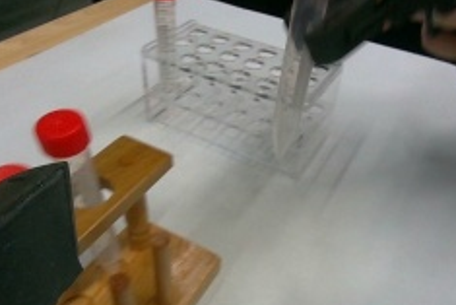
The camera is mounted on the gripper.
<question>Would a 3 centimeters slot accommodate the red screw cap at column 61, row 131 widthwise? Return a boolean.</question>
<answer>true</answer>
